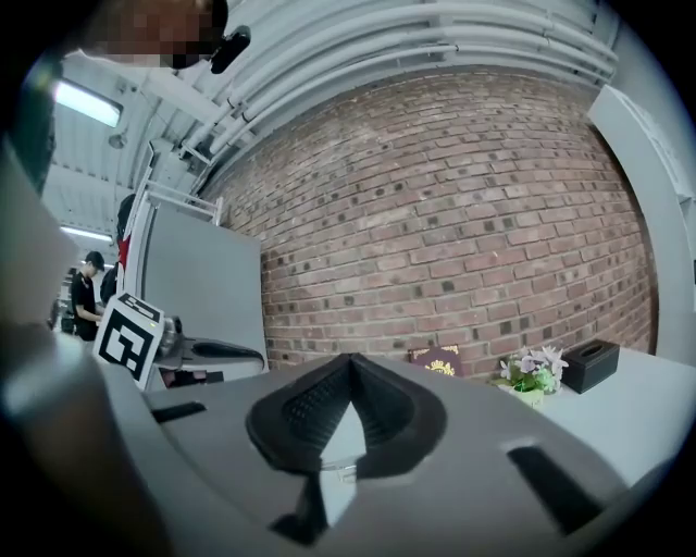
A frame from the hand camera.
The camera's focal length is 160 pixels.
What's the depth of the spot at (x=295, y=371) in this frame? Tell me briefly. 80 mm, roughly.
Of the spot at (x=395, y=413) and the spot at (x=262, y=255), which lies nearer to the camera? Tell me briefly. The spot at (x=395, y=413), it seems.
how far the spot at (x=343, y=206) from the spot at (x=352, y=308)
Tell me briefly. Estimated: 440 mm.
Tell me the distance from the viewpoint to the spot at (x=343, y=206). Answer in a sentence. That's 693 mm.
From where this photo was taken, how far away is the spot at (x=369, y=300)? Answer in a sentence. The depth is 607 mm.
